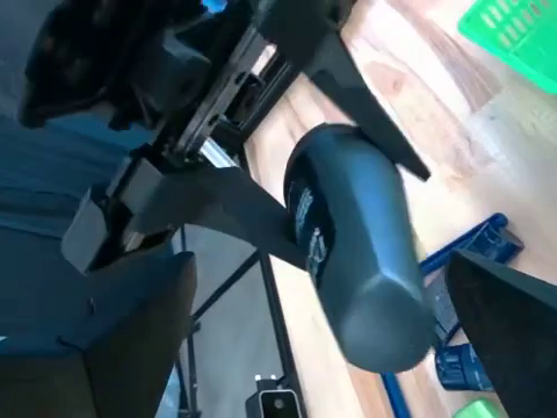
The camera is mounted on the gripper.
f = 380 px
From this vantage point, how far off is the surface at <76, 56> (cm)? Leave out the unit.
11
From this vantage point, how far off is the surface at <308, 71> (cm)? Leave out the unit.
13
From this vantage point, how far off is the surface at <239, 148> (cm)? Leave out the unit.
65
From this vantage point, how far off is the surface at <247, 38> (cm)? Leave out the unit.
14
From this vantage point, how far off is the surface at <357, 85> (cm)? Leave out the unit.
12
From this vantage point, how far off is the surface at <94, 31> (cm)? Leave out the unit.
11
